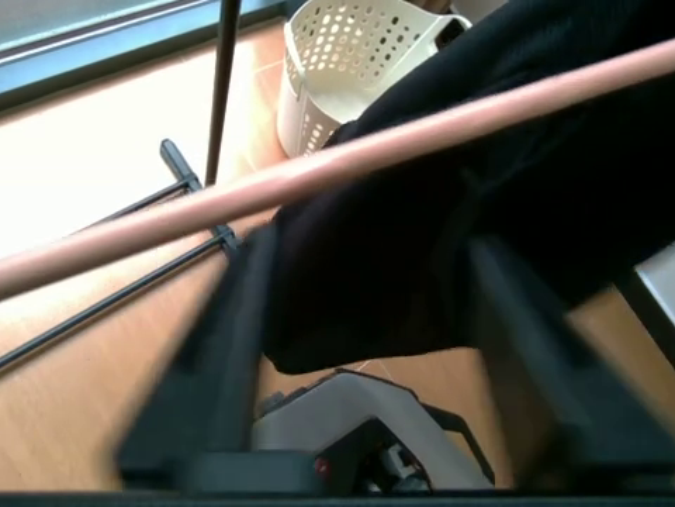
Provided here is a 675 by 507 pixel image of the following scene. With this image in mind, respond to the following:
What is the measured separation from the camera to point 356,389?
0.88 meters

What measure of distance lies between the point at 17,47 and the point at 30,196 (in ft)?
1.23

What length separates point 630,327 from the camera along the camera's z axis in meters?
1.44

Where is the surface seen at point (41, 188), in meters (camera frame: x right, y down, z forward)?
(-0.689, -0.153, 1.051)

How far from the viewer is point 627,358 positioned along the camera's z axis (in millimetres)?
1398

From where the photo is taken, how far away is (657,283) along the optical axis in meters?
1.38

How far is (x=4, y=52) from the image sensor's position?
1.08m

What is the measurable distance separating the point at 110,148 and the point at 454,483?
3.567 feet

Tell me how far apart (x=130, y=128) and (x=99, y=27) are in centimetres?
28.0

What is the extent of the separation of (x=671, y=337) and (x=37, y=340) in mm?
1720

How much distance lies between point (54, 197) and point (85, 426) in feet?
1.71

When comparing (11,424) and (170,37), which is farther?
(170,37)

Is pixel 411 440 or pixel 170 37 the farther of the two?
pixel 170 37

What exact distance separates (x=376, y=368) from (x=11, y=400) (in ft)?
2.63

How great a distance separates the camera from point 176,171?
3.721 ft

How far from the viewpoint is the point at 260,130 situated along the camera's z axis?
1.29 m

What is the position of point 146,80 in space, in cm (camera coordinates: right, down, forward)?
(-51.1, -46.4, 121.6)

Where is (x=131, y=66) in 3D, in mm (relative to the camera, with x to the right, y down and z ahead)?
(-555, -503, 1219)

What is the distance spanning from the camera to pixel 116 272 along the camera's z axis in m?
1.03

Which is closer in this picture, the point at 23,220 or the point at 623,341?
the point at 23,220

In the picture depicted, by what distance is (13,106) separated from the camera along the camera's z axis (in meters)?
1.09
